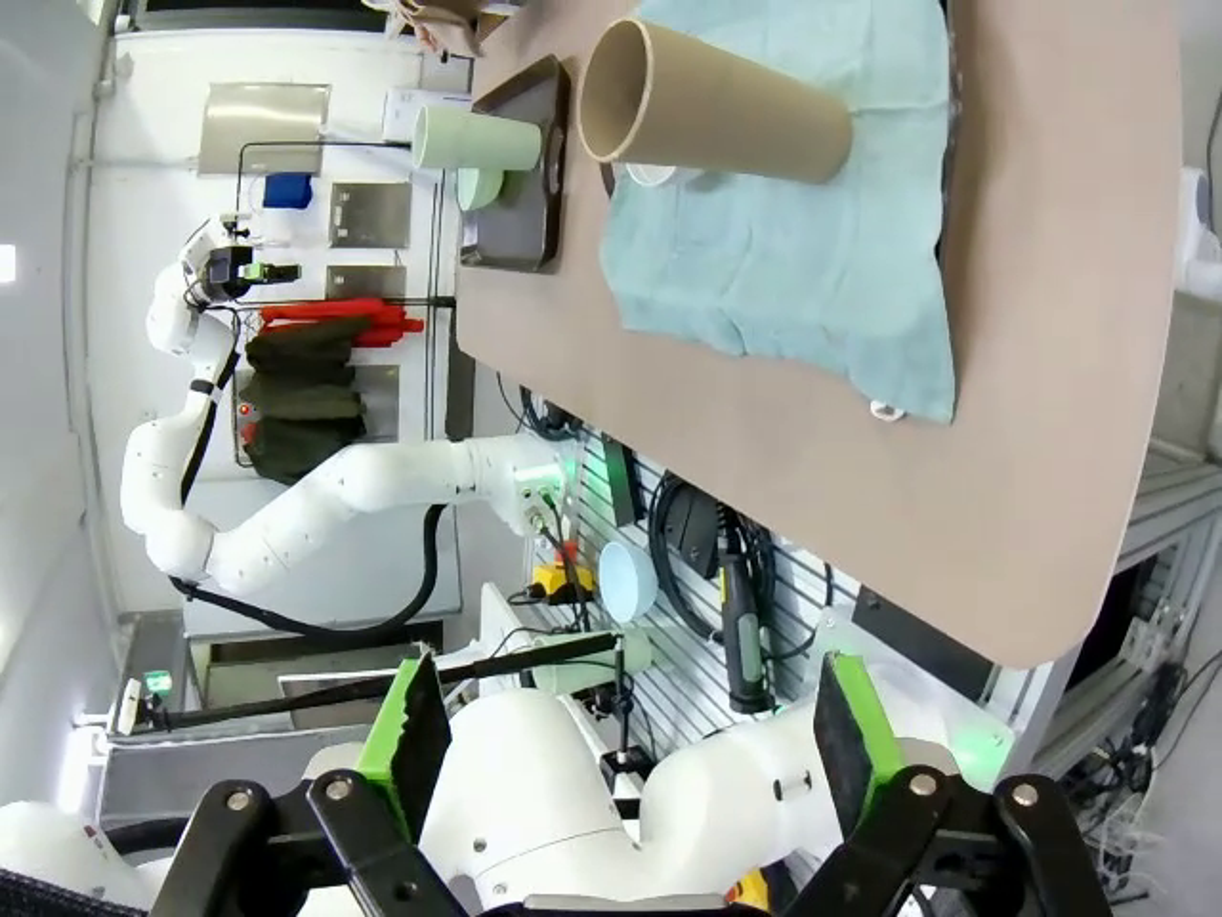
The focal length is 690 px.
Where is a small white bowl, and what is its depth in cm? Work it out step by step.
Location: (625, 568)
Edge pixels: (628, 545), (628, 621)
Span in the image = 621 - 545 = 76 px
True span ≈ 10.6 cm
Distance from the camera = focal length × true span / span in the image = 690 × 10.6 / 76 = 96.2 cm
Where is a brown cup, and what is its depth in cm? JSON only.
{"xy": [669, 100], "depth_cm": 32.2}
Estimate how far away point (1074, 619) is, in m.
0.301
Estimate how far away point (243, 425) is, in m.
3.832
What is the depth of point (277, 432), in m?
3.861
